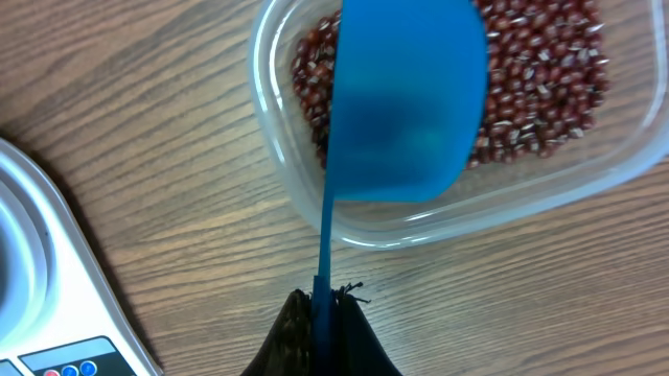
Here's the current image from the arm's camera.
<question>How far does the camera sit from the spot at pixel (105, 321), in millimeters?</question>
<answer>~217 mm</answer>
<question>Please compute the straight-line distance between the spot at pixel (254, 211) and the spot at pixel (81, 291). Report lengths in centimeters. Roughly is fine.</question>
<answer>~12 cm</answer>
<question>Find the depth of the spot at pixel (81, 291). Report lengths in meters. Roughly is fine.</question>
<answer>~0.21 m</answer>
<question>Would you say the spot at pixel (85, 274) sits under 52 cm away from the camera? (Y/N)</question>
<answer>Y</answer>
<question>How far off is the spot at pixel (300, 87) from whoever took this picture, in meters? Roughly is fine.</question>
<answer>~0.16 m</answer>
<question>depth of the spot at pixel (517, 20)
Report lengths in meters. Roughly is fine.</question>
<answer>~0.15 m</answer>
